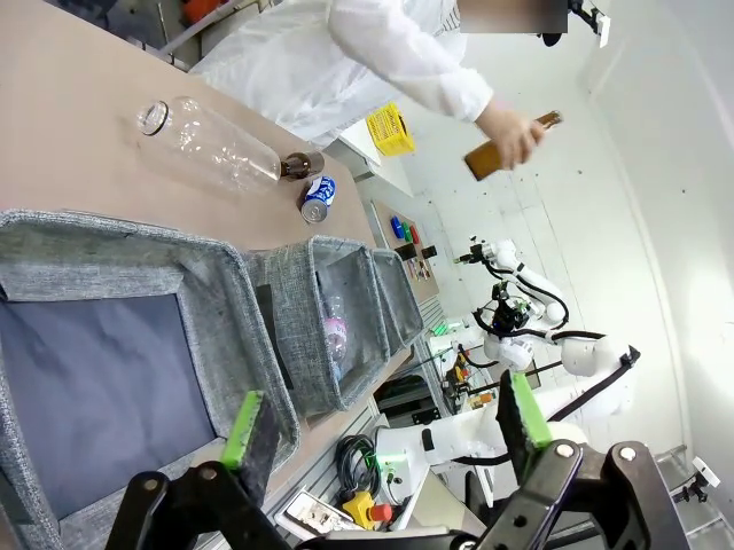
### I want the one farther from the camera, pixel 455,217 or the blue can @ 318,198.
pixel 455,217

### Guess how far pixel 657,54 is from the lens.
about 174.4 centimeters

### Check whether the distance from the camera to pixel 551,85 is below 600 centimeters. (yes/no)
yes

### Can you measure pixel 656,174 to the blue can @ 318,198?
about 280.4 centimeters

